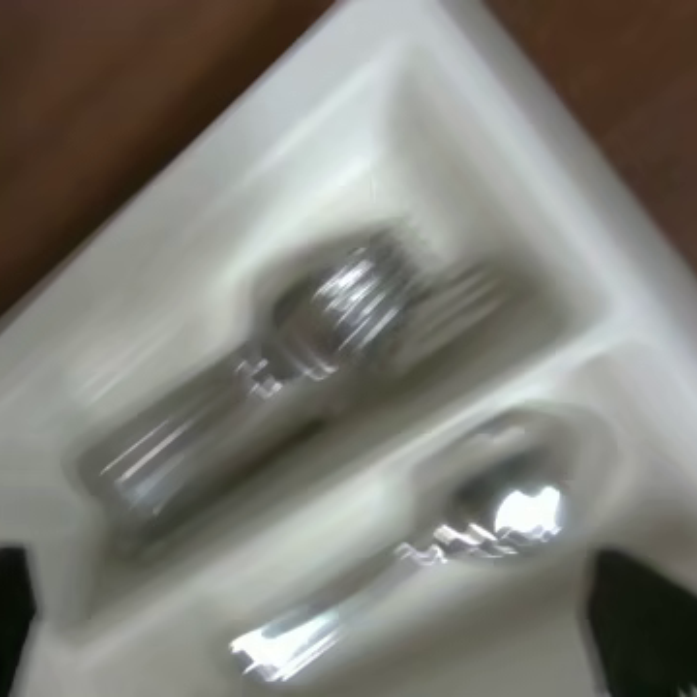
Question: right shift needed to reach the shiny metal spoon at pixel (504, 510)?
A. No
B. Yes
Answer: B.

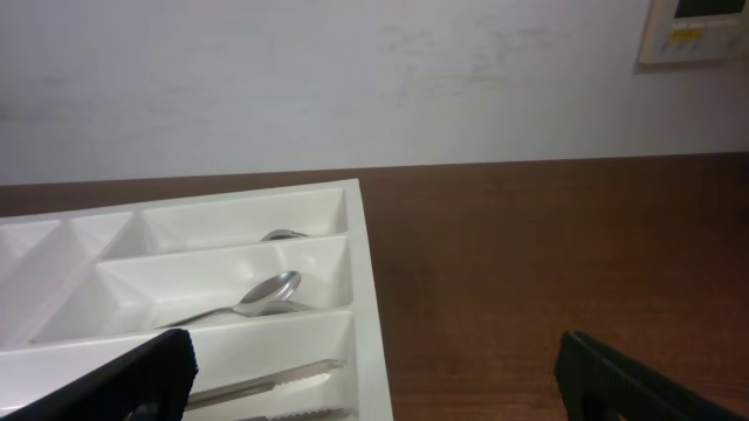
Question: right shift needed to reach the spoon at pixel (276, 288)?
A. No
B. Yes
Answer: A.

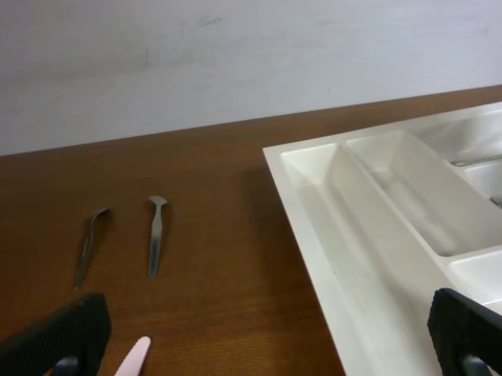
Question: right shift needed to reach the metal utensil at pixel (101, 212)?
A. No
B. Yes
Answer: A.

